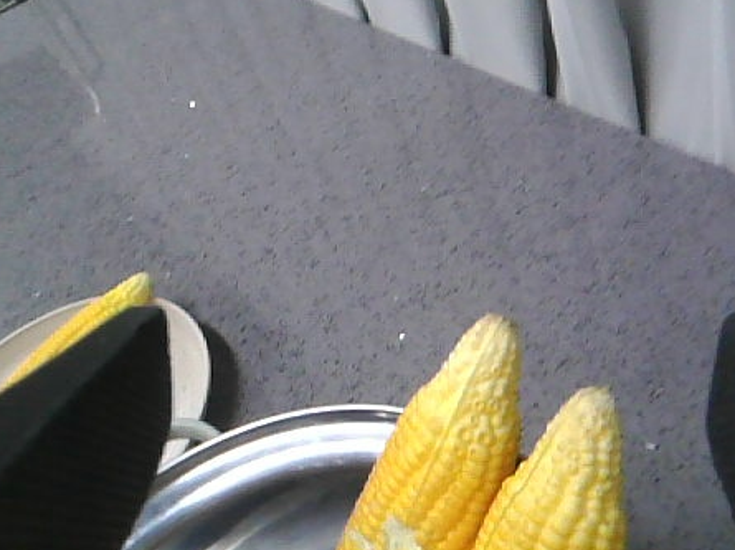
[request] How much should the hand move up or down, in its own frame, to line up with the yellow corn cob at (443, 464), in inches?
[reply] 4.0 down
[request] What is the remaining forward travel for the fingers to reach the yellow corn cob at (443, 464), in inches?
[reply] 3.7
